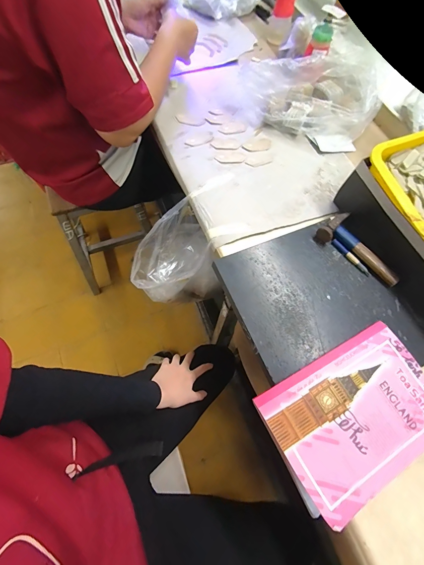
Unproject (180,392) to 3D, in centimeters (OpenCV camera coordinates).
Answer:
(-6.2, 21.6, 56.0)

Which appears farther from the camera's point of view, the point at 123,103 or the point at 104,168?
the point at 104,168

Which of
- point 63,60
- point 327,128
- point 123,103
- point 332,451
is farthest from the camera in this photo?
point 327,128

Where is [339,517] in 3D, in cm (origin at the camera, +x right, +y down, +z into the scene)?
(15.1, 27.9, 33.7)

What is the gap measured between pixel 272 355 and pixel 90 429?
33.2 centimetres

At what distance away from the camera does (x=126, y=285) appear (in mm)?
1223

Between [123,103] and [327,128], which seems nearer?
[123,103]

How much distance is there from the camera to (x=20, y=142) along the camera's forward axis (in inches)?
22.88

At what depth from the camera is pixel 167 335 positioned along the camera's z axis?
117.6 cm

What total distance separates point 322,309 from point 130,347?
2.942ft

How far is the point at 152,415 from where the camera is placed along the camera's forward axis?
1.734 ft

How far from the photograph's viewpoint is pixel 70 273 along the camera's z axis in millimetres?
1253

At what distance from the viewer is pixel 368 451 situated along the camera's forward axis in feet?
1.237

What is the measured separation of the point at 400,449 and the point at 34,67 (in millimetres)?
770

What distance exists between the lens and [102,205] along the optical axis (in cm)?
76.9

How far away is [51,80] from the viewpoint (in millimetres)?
465

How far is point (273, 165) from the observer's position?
63.3 cm

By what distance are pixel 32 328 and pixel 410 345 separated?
1258mm

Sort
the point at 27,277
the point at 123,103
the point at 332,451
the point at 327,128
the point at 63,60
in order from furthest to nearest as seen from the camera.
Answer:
1. the point at 27,277
2. the point at 327,128
3. the point at 123,103
4. the point at 63,60
5. the point at 332,451

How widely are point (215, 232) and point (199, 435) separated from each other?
81.5 centimetres

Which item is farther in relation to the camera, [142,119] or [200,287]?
[200,287]

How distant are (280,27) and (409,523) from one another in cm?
110.7

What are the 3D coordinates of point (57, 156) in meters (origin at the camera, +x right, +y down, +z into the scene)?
(-0.340, -0.276, 0.623)
